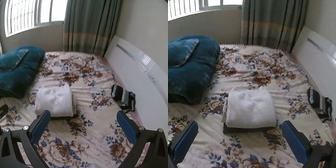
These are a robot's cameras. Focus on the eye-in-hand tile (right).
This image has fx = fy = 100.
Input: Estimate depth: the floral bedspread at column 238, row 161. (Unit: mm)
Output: 414mm
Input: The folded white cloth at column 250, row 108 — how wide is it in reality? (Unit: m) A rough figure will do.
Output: 0.23m
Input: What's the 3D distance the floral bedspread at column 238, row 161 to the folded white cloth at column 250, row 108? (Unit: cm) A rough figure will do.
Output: 28cm
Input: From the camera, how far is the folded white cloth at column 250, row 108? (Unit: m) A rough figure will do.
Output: 0.48m
